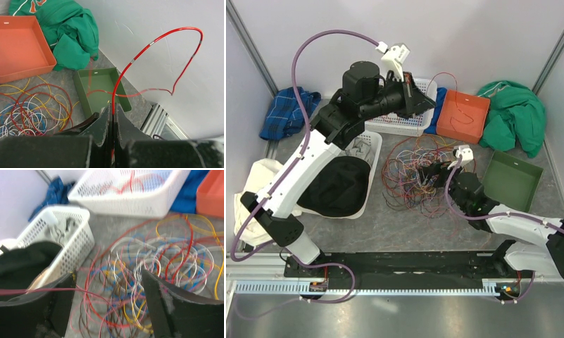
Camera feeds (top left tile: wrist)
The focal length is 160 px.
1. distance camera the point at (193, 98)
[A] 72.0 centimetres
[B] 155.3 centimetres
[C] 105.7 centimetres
A
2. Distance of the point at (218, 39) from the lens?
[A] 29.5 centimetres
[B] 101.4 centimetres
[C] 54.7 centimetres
C
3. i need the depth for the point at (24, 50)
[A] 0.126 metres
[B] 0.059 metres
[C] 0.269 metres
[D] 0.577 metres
D
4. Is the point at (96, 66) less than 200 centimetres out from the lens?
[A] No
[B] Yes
B
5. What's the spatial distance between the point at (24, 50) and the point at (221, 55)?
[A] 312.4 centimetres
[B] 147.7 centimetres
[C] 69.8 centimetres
C
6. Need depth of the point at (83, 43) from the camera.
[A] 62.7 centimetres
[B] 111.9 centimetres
A
